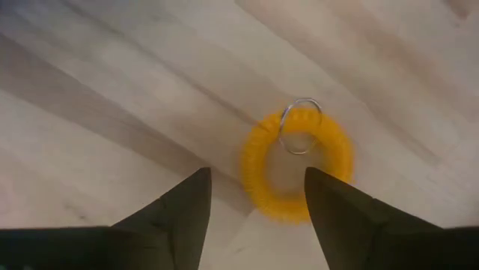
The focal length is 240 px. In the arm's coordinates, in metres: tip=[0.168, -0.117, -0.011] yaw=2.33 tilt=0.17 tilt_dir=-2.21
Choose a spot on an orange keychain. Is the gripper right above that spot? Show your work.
Orange keychain: at (296, 165)
Where the gripper would land: (259, 172)
Gap right in the image ≈ 0.019 m
Gap up in the image ≈ 0.003 m
Image right, in the arm's axes = (cos(yaw), sin(yaw)) = (cos(2.33), sin(2.33)) = (-0.688, 0.725)
Image up, in the arm's axes = (-sin(yaw), cos(yaw)) = (-0.725, -0.688)
Move = gap right * image right + gap up * image up = 0.019 * (-0.688, 0.725) + 0.003 * (-0.725, -0.688) = (-0.015, 0.012) m
New position = tip + move = (0.168, -0.117) + (-0.015, 0.012) = (0.153, -0.105) m
Length of the move = sqrt((-0.015)^2 + 0.012^2) = 0.019 m
Lined up (within 0.02 m)? 0.019 < 0.02, so yes
